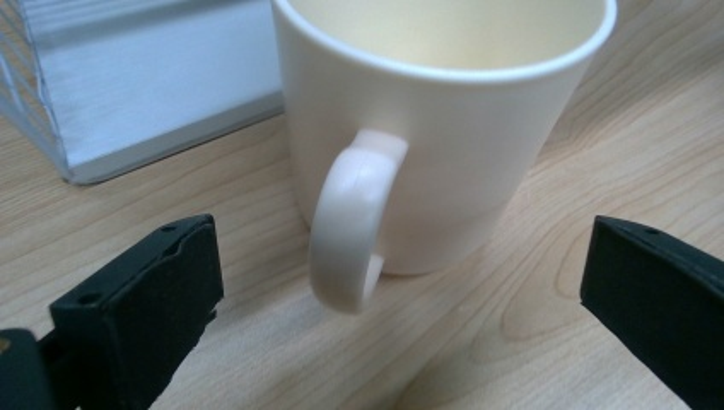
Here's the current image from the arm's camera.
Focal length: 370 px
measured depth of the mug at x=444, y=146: 8.1 centimetres
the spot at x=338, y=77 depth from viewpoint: 7.3 centimetres
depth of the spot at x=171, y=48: 18.6 centimetres
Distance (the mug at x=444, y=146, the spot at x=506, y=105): 1.5 centimetres
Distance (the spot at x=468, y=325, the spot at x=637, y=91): 17.9 centimetres
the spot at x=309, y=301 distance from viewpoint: 13.6 centimetres
